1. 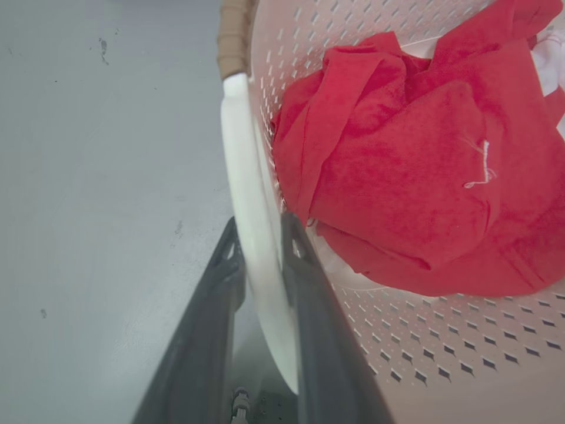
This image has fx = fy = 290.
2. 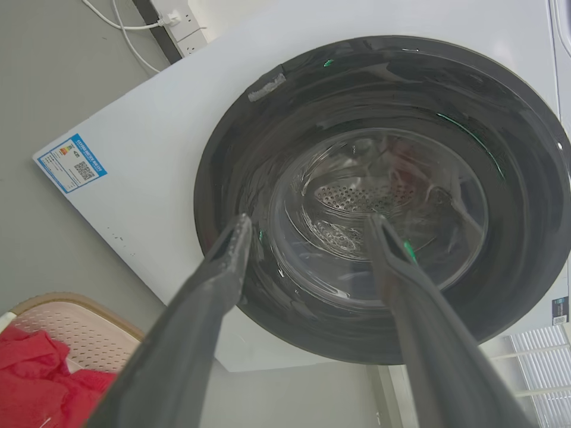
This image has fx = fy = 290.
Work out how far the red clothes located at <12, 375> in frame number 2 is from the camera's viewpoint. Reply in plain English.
36.3 cm or so.
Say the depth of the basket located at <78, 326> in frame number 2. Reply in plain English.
Looks like 40.8 cm.
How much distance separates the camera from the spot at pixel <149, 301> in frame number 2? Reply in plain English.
Around 62.2 cm.
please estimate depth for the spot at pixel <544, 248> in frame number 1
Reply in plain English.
Approximately 21.3 cm.
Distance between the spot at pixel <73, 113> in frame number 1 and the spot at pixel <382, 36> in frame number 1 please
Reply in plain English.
Somewhere around 43.6 cm.
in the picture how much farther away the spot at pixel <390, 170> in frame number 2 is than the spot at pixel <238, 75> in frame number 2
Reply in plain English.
It's 5.8 cm farther away.
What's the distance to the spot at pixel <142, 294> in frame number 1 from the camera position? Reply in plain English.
I'd estimate 42.5 cm.
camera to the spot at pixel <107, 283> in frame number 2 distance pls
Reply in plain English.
I'd estimate 56.3 cm.
